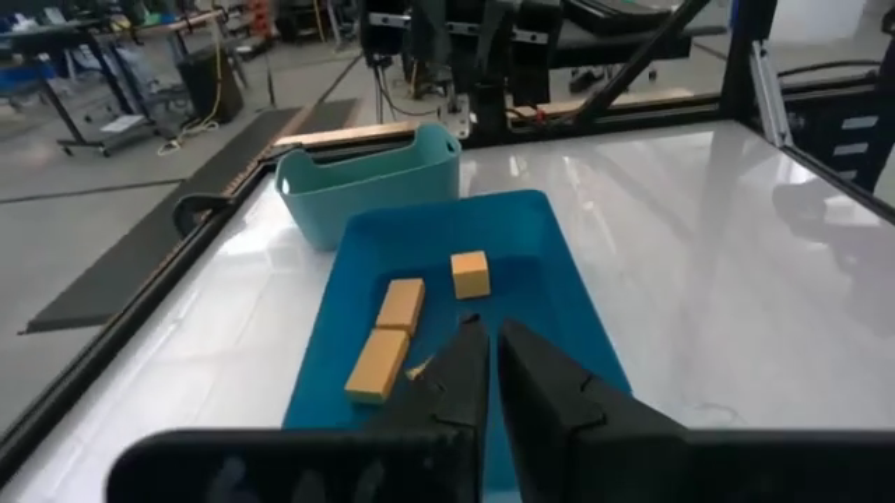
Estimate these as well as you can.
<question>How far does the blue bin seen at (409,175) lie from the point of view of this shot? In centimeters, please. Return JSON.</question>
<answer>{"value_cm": 48.1}</answer>
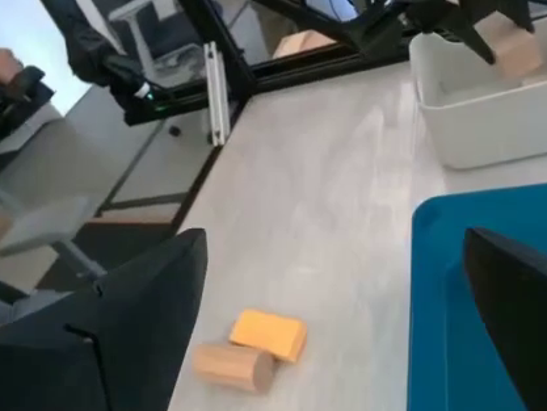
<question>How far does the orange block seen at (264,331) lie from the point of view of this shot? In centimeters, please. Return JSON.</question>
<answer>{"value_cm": 34.5}</answer>
